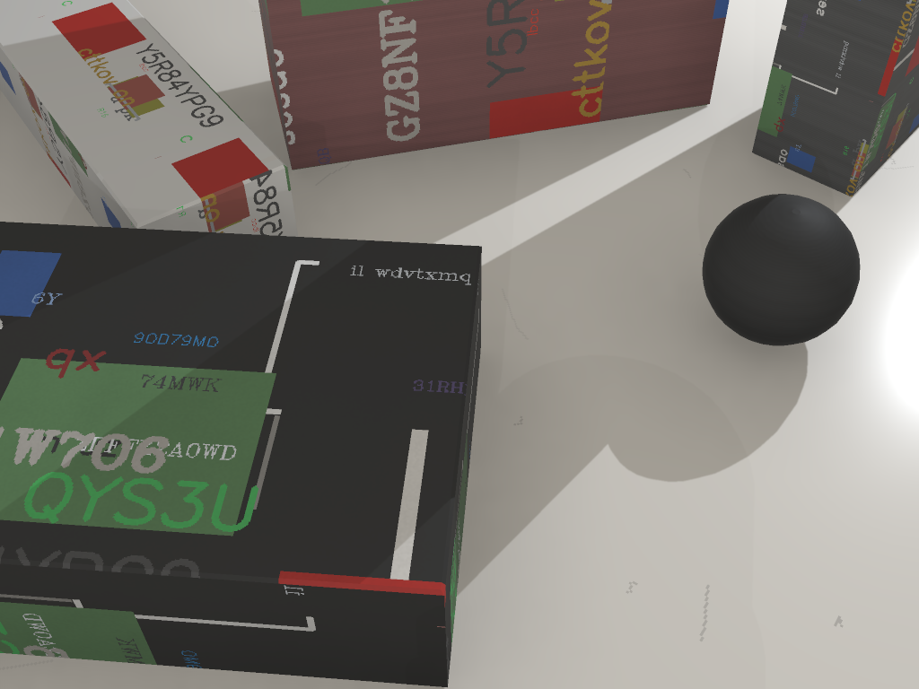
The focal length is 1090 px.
- Nearer to camera: the surface at (803, 232), or the surface at (371, 463)?
- The surface at (371, 463)
- Nearer to camera: the surface at (9, 372), or the surface at (39, 220)?
- The surface at (9, 372)
- Nearer to camera: the ball located at (781, 269), or the surface at (177, 590)?
- The surface at (177, 590)
- Nearer to camera: the surface at (293, 403), or the surface at (462, 91)?
- The surface at (293, 403)
- What is the direct line distance between the surface at (293, 403) and the ball located at (781, 269)? No need to be exact.
- 13cm
